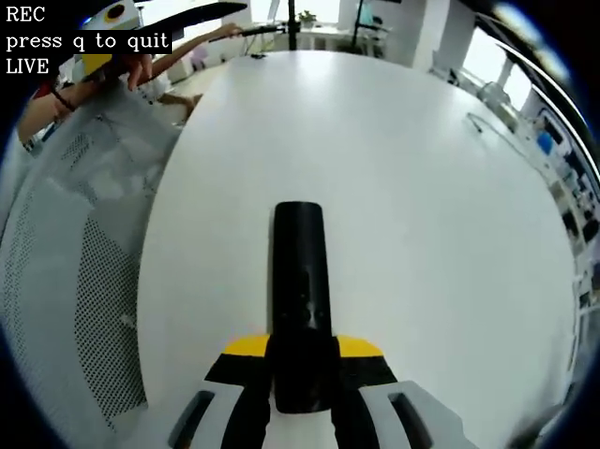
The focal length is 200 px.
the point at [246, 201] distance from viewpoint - 16.7 centimeters
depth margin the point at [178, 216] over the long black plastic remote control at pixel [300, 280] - 4.4 centimeters
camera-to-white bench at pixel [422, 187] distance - 17.9 centimeters
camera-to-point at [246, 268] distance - 14.3 centimeters
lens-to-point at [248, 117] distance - 22.5 centimeters
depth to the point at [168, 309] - 12.7 centimeters
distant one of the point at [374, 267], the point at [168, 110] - the point at [168, 110]
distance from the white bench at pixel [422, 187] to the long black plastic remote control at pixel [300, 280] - 16.6 centimeters
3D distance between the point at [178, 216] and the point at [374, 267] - 17.7 centimeters
